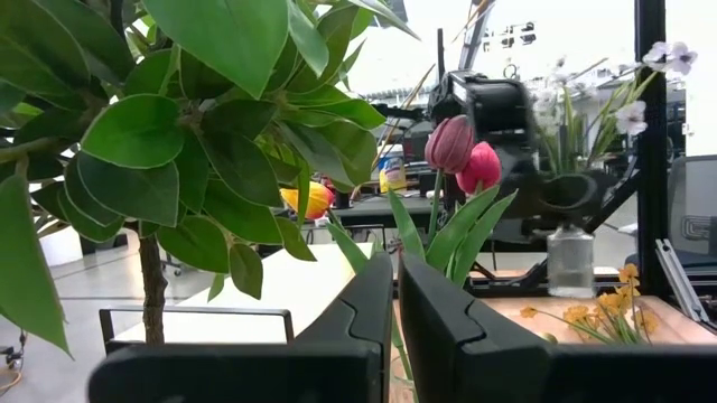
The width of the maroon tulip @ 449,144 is 3.5 cm.
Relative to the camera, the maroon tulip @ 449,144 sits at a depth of 29.2 cm.
